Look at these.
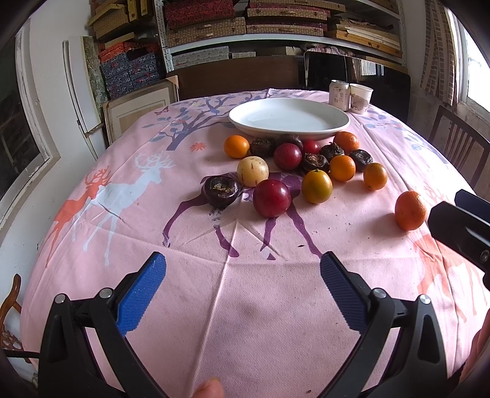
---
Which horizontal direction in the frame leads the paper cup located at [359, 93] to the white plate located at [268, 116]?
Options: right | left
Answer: left
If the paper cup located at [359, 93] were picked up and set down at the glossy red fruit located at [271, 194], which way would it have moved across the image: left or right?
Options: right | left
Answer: left
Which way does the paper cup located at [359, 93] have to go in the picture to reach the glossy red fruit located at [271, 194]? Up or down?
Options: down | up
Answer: down
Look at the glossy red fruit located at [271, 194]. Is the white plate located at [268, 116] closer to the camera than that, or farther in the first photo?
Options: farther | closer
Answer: farther
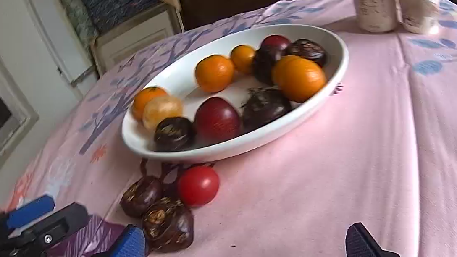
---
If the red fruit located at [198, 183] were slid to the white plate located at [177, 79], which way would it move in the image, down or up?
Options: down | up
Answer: up
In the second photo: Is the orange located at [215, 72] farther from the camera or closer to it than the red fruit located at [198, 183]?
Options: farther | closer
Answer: farther
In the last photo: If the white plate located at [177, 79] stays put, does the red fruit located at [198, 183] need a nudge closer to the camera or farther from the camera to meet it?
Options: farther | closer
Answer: farther
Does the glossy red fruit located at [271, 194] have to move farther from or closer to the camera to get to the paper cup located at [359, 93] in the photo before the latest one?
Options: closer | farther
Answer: farther
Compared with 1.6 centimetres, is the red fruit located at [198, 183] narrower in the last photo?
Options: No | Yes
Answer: No
